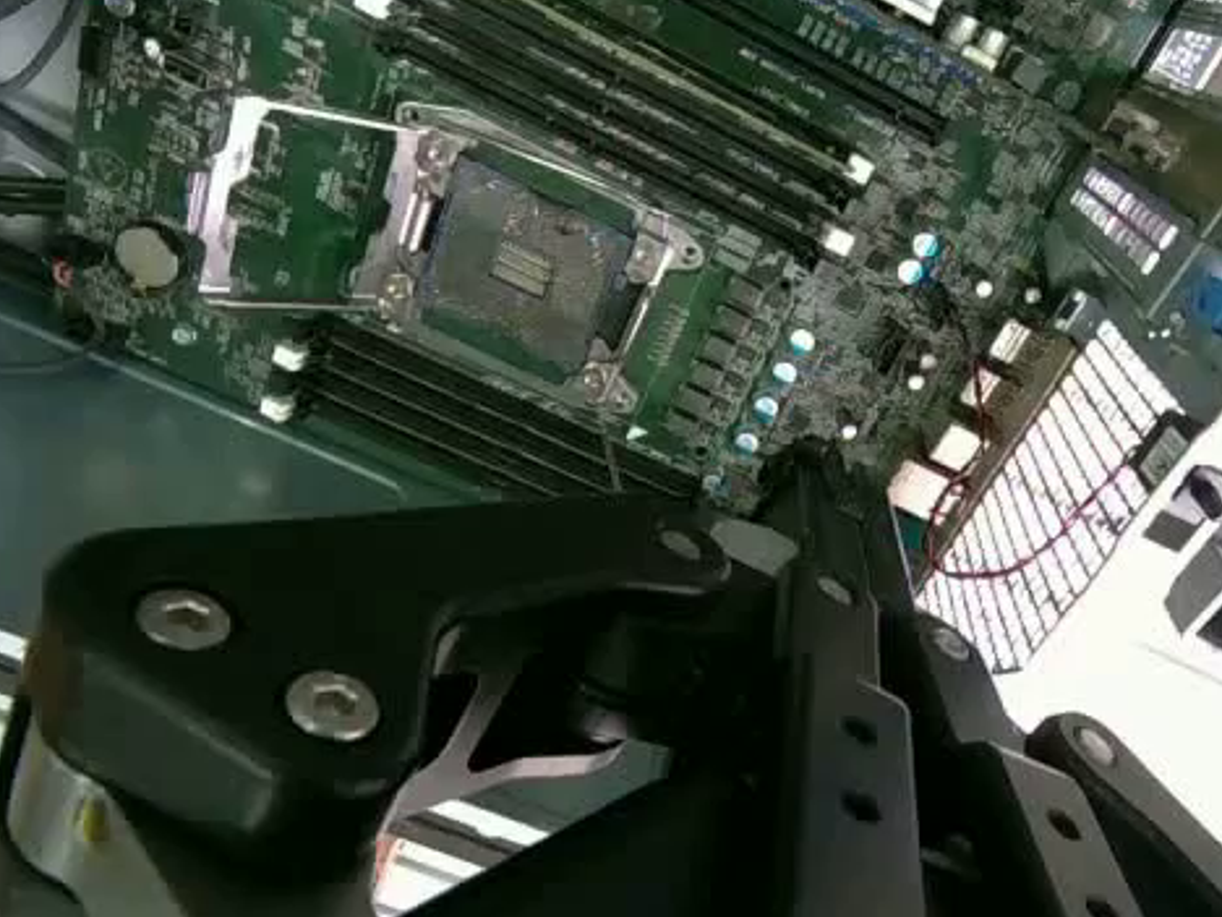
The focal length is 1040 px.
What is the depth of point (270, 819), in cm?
6.9
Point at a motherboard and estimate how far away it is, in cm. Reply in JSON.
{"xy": [505, 225], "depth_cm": 33.0}
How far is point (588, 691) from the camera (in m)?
0.11
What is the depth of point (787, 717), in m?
0.09
